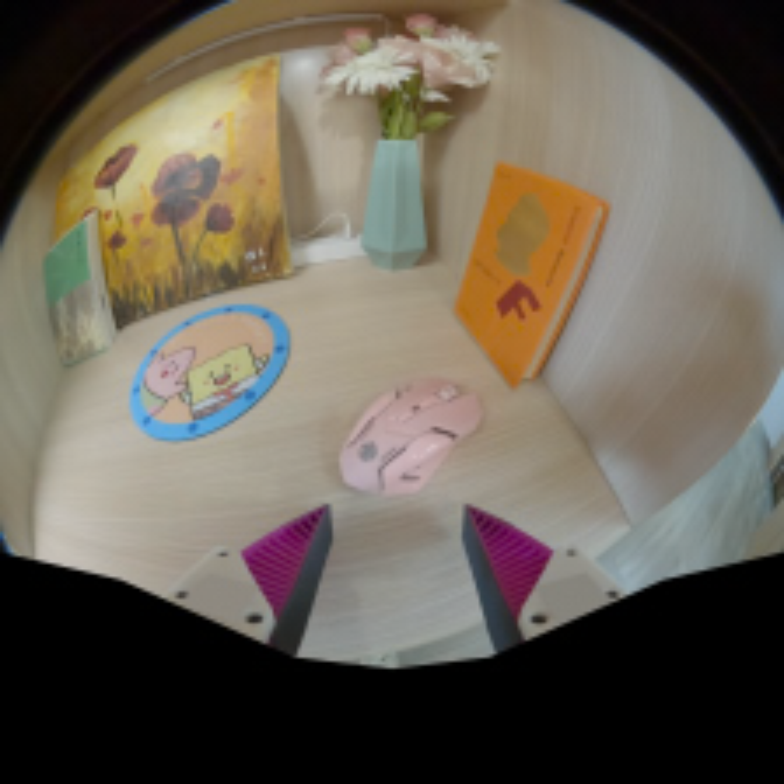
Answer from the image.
check: width of the pale pink mouse at (407, 435) < 10cm? yes
In this picture, how far from the camera is the light blue vase at (397, 194)? About 33.4cm.
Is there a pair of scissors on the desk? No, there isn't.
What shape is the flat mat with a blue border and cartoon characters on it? Round
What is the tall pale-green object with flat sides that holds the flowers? Vase
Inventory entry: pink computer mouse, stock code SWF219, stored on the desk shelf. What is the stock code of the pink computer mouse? The stock code is SWF219.
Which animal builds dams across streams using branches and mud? Beavers build dams across streams using branches and mud.
